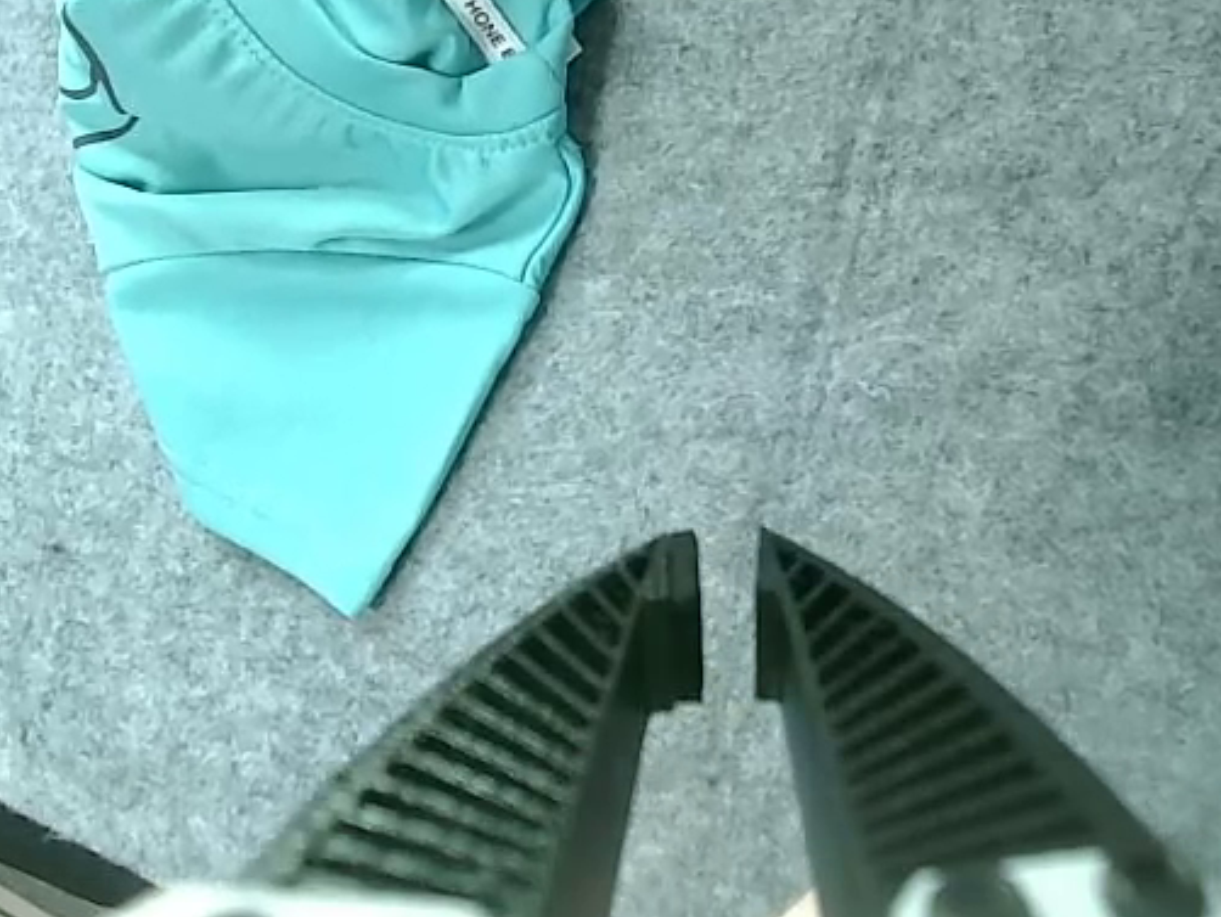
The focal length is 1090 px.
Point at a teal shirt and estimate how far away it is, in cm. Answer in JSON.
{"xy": [332, 203], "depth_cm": 30.1}
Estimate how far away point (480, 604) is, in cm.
29.2
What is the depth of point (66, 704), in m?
0.331
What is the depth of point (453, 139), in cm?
28.7
